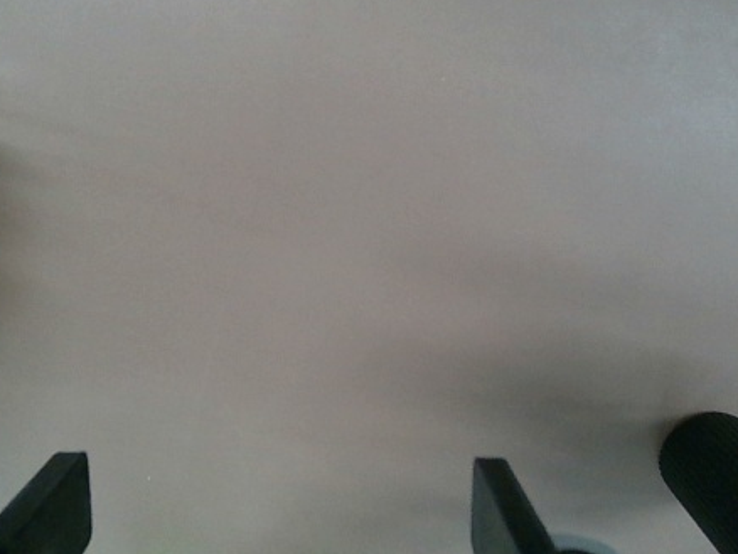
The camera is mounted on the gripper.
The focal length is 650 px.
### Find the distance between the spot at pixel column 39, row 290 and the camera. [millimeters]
I'd say 574 millimeters.

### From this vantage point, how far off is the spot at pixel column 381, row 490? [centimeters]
Roughly 64.9 centimeters.

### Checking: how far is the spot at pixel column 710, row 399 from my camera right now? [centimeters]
Close to 62.3 centimeters.

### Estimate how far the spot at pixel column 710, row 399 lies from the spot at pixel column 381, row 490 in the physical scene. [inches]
About 12.5 inches.

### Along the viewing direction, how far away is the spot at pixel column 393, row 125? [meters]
That's 0.535 meters.

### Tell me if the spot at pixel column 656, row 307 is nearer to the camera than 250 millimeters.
no

